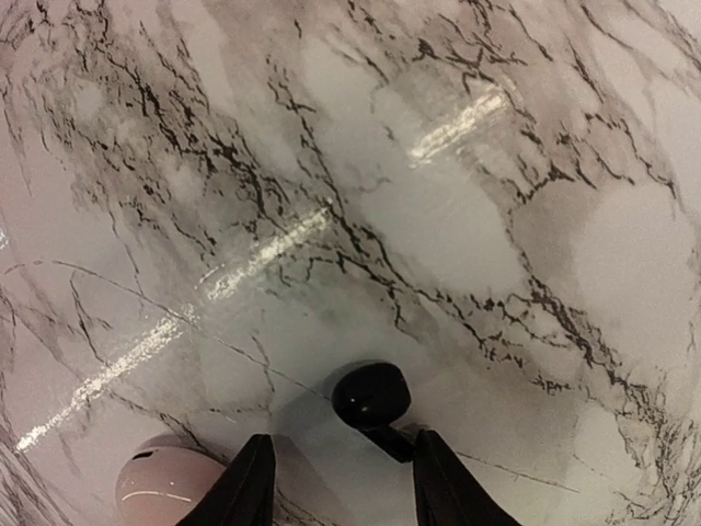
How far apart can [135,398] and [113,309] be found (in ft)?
0.10

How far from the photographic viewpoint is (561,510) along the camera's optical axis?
0.10 meters

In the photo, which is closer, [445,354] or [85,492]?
[445,354]

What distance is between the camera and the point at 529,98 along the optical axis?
74 mm

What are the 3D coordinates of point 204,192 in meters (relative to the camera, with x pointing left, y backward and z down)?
(0.032, -0.085, -0.016)

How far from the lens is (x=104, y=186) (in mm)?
86

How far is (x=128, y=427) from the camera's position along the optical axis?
10.2 centimetres

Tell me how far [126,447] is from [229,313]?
0.07 m

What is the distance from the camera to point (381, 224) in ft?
0.27

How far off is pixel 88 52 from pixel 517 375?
148mm

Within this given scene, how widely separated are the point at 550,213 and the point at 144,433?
13.3 centimetres

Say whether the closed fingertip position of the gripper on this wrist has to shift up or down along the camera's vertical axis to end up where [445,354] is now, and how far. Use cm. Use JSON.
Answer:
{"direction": "up", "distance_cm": 2.9}

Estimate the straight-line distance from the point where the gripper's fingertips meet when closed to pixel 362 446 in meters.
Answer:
0.005

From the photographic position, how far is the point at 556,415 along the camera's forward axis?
3.53 inches

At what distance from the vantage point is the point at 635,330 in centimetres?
8.3

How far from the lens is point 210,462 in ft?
0.31

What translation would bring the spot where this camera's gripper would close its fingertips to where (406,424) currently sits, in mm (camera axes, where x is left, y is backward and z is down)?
(-16, 1, -8)

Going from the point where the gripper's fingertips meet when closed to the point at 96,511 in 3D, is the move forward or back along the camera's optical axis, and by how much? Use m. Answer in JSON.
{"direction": "forward", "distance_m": 0.022}

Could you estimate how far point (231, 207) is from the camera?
0.09 metres

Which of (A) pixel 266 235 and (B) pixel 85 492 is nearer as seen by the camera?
(A) pixel 266 235

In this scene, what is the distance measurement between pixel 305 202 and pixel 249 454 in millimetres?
60

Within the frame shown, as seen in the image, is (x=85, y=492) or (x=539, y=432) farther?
(x=85, y=492)

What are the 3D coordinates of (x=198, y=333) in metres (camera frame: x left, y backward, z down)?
(0.037, -0.092, 0.019)

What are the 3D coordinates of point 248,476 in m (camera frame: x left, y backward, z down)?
(0.020, -0.071, 0.046)

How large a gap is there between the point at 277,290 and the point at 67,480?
0.451 feet
